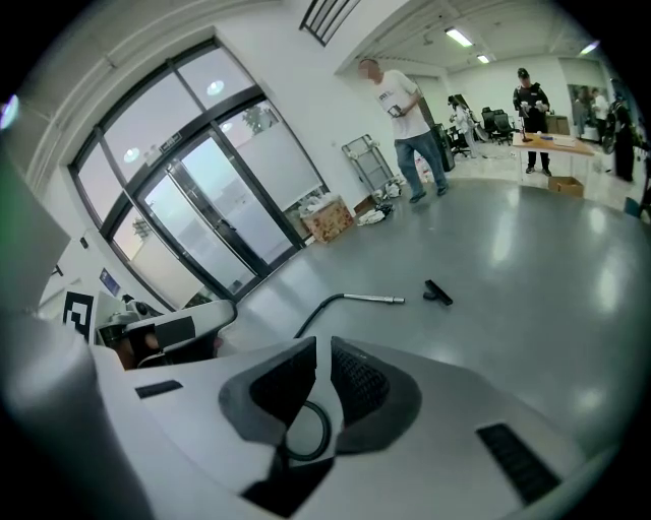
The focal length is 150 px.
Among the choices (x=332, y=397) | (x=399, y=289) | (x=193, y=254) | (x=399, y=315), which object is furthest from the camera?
(x=193, y=254)

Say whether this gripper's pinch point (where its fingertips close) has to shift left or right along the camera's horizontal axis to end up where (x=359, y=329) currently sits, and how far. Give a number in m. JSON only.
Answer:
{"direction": "right", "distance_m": 0.235}

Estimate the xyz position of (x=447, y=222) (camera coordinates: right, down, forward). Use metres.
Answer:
(1.173, -0.390, 1.241)

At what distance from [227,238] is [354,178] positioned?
2.198 meters

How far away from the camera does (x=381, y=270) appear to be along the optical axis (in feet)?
4.188

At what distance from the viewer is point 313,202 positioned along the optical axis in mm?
2210

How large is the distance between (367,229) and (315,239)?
3.139ft

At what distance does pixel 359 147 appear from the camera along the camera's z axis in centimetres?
211.6

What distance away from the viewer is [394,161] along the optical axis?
2.492 metres

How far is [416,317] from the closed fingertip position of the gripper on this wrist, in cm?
94.4

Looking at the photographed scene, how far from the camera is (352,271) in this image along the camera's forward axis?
1474 mm

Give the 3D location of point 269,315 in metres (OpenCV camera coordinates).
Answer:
(-0.637, 0.591, 1.641)

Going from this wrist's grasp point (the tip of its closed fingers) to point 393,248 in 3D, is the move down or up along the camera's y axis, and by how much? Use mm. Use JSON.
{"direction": "up", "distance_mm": 196}

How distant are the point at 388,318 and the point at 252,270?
2.140 m

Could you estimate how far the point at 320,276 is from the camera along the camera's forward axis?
66.60 inches

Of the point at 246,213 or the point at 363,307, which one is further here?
the point at 246,213

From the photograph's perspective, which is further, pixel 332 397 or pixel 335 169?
pixel 335 169

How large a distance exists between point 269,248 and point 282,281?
663 millimetres

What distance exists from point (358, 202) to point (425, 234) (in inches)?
57.20

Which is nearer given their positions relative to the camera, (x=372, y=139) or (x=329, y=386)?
(x=329, y=386)

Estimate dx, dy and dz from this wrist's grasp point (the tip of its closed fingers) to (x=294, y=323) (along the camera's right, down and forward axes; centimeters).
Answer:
(-27.5, 49.8, 123.4)

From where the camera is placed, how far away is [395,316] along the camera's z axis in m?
0.908

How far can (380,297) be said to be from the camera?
41.81 inches

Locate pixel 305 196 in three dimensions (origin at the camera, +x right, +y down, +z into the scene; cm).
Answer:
(-32.5, -110.0, 241.4)

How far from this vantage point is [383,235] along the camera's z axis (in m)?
1.657

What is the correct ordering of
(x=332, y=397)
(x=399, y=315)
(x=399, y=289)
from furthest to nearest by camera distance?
(x=399, y=289) → (x=399, y=315) → (x=332, y=397)

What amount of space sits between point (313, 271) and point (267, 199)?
1.289 meters
